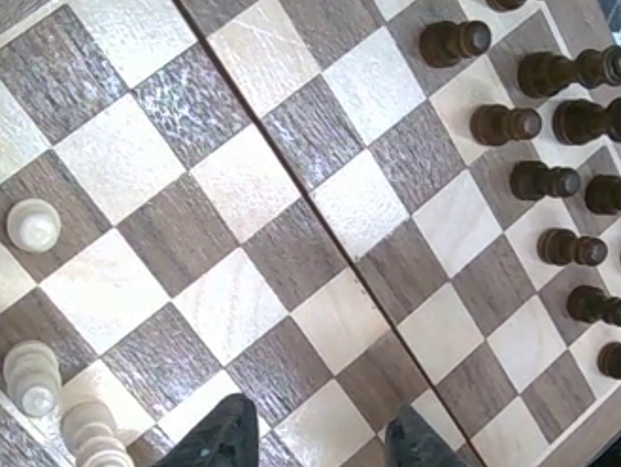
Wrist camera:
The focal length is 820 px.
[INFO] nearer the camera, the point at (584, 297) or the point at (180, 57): the point at (180, 57)
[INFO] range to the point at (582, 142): 319 millimetres
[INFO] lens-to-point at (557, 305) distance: 334 millimetres
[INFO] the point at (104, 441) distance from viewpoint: 240 millimetres
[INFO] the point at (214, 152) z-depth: 274 millimetres
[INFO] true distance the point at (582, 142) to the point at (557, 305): 66 millimetres
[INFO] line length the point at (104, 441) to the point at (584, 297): 199 millimetres
